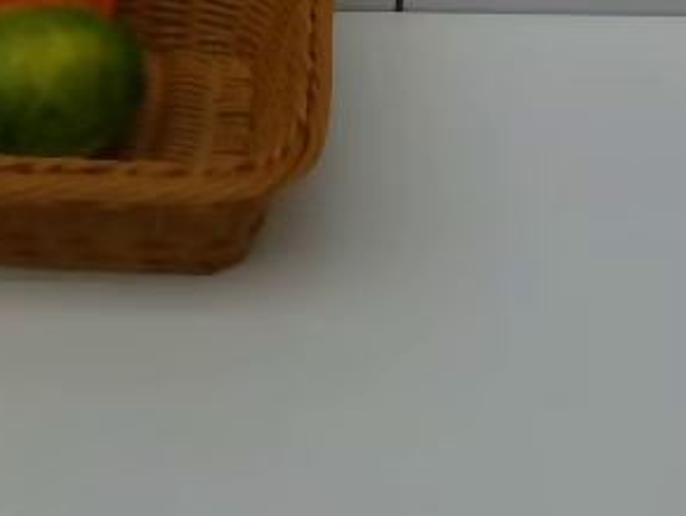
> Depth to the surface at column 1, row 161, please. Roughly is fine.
49 centimeters.
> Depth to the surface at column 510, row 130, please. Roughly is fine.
61 centimeters.
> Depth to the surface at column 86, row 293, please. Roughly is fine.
53 centimeters.
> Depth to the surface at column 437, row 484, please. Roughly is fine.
47 centimeters.
